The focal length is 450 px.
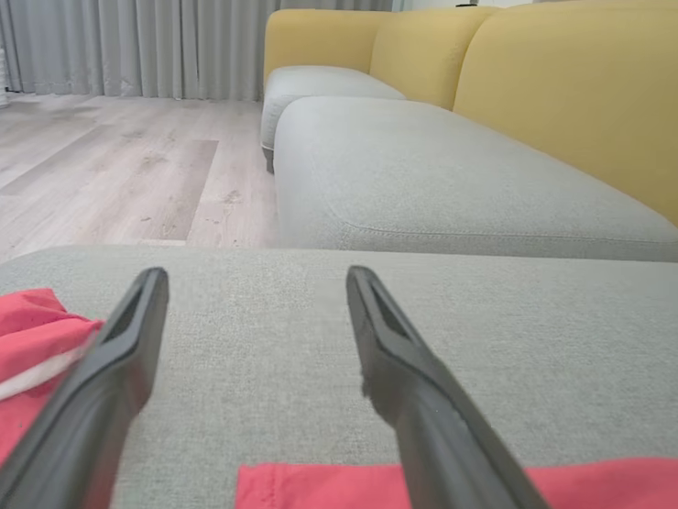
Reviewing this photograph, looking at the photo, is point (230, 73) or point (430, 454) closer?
point (430, 454)

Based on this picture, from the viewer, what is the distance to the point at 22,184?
146.1 centimetres

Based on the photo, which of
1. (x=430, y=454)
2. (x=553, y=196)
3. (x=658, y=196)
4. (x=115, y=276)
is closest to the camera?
(x=430, y=454)

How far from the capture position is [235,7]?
10.603 feet

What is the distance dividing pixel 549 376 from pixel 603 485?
9.5cm

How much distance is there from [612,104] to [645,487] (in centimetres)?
92.5

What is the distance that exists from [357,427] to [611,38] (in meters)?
1.040

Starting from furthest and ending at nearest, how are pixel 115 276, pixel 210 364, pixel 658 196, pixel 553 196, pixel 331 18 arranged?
pixel 331 18 → pixel 658 196 → pixel 553 196 → pixel 115 276 → pixel 210 364

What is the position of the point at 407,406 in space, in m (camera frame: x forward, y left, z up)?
(0.077, -0.011, -0.025)

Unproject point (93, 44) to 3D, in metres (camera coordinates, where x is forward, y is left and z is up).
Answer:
(3.118, 1.859, 1.621)

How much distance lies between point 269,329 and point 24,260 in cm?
26.0

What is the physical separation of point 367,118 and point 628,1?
0.572 meters

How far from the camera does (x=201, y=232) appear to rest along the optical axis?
1.290 meters

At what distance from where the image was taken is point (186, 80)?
11.070 feet

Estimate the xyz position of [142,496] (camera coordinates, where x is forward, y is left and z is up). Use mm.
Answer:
(193, 89, -112)

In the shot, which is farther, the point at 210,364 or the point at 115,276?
the point at 115,276

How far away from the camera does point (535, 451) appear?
0.819 ft

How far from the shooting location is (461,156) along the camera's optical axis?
2.866 feet

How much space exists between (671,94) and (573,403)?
77.4 centimetres

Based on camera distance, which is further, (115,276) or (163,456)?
(115,276)

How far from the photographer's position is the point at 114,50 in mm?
3169

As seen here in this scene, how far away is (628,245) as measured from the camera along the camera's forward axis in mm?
691

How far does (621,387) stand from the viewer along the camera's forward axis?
0.301 meters
